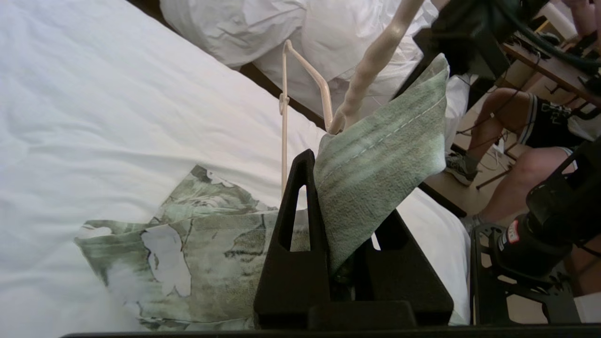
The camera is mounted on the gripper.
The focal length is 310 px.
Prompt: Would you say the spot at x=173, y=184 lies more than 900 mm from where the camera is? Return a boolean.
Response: False

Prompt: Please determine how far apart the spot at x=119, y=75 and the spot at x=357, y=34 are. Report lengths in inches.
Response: About 27.4 in.

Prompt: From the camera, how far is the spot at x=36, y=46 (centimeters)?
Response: About 48.7 cm.

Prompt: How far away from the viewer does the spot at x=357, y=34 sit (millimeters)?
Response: About 940 mm.

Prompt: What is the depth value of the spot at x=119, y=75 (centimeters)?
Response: About 50.8 cm.

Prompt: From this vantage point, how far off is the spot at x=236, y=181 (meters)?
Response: About 0.465 m.

